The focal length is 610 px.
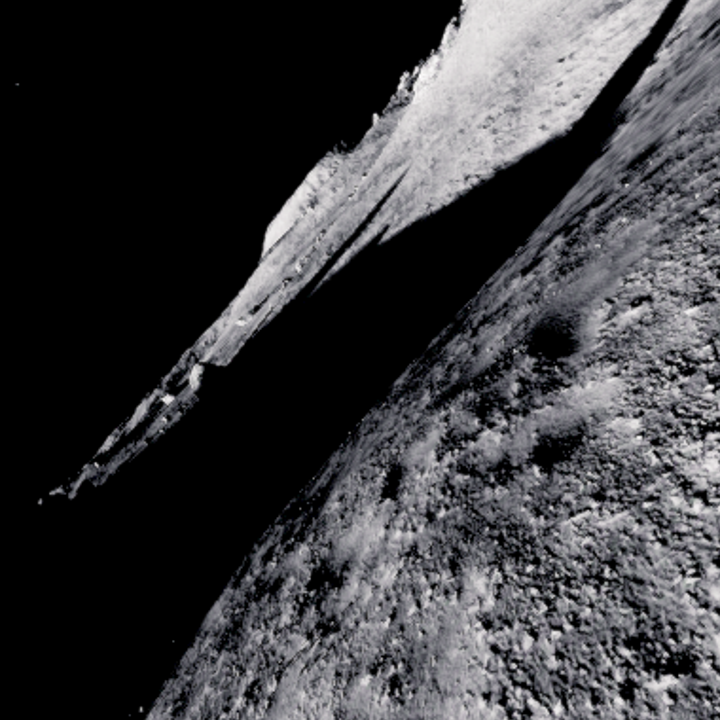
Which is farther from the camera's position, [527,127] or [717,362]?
[527,127]

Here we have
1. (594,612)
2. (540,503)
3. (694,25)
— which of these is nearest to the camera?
(594,612)

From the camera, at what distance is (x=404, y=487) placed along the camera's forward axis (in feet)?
16.7

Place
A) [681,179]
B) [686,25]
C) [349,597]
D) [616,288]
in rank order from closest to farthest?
[616,288] < [349,597] < [681,179] < [686,25]

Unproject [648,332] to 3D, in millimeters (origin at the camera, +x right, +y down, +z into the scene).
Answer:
(1634, -162, 3360)

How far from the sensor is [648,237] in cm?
440

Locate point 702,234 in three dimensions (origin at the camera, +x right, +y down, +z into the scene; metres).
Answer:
(2.07, -0.77, 3.57)

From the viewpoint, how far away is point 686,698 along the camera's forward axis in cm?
176

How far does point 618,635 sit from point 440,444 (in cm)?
299

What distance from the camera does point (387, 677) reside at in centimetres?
317

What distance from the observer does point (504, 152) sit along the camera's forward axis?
38.8 metres

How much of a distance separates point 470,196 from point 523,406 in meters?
37.3

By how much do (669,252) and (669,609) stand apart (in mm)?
2505

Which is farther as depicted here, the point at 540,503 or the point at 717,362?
the point at 540,503

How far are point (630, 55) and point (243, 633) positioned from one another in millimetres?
31682

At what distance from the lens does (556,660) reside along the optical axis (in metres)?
2.29

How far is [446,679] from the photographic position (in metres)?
2.76

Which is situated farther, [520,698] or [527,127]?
[527,127]

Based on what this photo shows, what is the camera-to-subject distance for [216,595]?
9113 millimetres

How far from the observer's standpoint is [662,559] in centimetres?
220

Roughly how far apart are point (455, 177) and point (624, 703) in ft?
154

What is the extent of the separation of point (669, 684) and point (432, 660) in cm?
133

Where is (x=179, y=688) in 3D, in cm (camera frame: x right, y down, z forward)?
(-193, 352, 676)
